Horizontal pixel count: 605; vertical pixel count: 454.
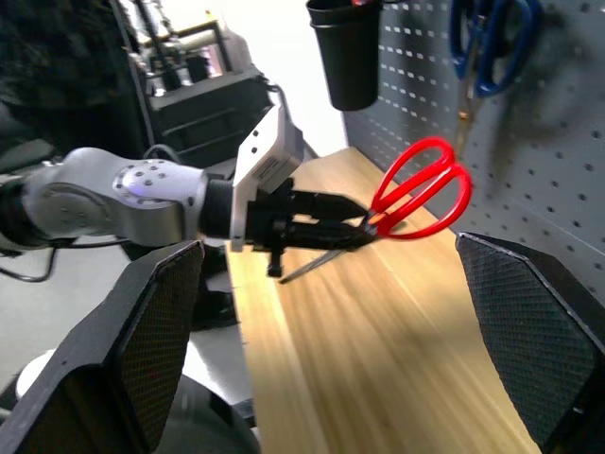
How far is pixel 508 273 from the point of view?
80 mm

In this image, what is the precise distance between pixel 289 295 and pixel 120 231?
229 mm

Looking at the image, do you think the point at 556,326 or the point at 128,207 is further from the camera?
the point at 128,207

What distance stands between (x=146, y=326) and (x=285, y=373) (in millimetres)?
332

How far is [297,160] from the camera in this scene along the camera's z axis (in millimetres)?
263

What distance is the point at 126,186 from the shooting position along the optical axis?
0.900 ft

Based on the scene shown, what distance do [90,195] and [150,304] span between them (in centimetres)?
24.7

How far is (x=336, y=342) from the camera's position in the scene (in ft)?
1.266

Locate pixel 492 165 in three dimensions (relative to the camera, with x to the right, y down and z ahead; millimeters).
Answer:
(180, -57, 346)

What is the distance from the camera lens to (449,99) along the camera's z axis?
0.375m

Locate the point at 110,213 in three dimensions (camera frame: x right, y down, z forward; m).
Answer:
(-0.144, -0.010, 0.281)

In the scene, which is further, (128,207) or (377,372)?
(377,372)

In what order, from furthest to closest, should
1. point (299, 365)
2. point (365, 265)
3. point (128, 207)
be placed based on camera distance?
point (365, 265), point (299, 365), point (128, 207)

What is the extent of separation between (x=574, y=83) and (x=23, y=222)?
414mm

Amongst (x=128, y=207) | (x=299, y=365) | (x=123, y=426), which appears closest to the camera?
(x=123, y=426)

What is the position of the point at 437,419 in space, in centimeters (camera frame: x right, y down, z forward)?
(11.2, 15.7, 30.0)

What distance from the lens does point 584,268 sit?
285 millimetres

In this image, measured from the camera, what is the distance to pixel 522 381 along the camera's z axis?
0.247ft

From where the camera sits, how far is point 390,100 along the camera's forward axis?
1.664 feet

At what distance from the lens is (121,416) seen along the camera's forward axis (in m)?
0.062

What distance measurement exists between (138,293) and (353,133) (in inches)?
28.39

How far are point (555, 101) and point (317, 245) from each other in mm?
199

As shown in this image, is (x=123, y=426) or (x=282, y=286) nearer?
(x=123, y=426)
